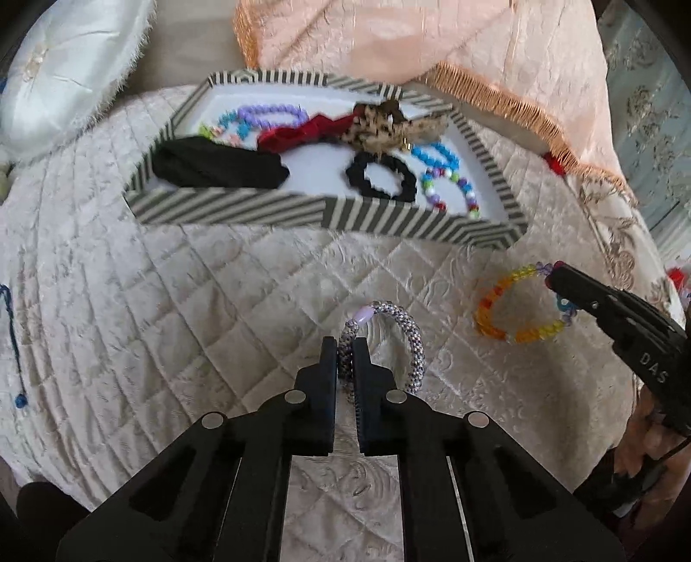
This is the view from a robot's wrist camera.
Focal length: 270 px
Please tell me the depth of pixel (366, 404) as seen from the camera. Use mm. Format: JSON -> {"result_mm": 78}
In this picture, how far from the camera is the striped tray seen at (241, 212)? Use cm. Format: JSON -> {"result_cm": 16.5}
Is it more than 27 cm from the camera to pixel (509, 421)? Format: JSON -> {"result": false}
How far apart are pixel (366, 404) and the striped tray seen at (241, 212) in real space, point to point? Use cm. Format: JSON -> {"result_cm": 14.3}
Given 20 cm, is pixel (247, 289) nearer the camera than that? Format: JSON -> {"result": true}
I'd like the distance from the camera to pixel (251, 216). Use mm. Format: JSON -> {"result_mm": 171}
